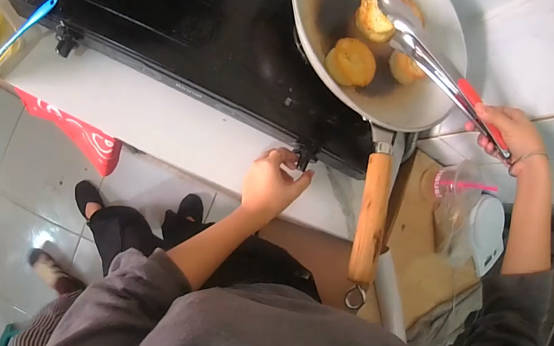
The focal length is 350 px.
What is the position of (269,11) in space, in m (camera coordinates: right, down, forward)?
(-0.007, -0.263, 0.517)

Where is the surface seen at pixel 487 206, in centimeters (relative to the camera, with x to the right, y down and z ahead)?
(49.8, 8.7, 69.9)

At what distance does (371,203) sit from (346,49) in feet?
0.670

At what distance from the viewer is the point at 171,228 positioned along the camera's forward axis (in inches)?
44.63

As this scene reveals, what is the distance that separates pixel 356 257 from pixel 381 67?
0.291 meters

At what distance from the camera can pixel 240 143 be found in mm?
537

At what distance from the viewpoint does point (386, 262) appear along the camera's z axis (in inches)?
23.72

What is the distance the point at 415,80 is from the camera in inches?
20.08

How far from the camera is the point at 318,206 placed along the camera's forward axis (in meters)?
0.596

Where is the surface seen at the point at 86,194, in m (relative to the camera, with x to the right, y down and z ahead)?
(-0.661, 0.085, 1.070)

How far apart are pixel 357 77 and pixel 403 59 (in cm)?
9.5

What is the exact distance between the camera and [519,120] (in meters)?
0.343

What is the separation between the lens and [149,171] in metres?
1.155

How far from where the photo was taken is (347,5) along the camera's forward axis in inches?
18.43

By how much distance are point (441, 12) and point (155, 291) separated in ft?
1.858

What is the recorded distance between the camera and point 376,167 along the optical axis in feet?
1.294
